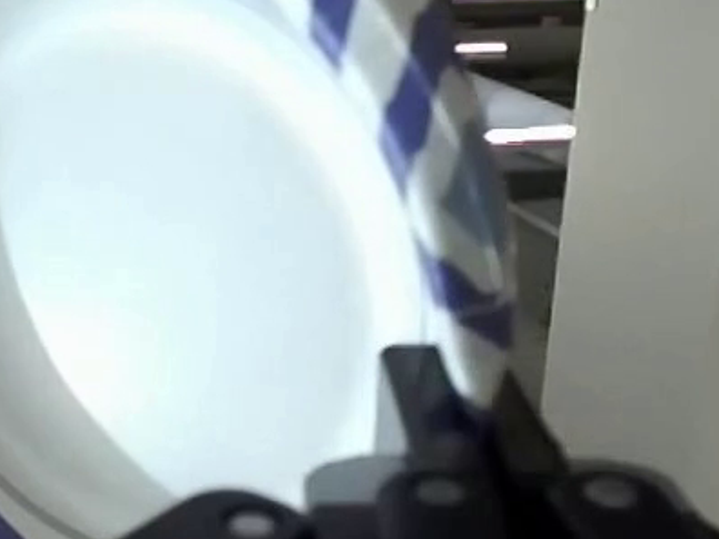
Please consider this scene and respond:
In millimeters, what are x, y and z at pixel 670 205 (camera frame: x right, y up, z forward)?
(673, 138, 3034)

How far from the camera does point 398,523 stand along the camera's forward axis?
0.397 ft

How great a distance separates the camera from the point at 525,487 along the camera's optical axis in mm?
133

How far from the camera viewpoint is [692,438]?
120.57 inches

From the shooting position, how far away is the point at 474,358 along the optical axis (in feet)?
0.510

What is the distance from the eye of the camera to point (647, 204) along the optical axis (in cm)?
310.6

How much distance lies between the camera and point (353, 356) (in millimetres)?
218

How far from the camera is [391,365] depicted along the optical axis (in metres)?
0.163

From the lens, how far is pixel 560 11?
6.319 m

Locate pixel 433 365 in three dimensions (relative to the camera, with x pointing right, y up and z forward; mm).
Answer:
(8, -11, 158)

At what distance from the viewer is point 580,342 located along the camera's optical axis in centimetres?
338.7
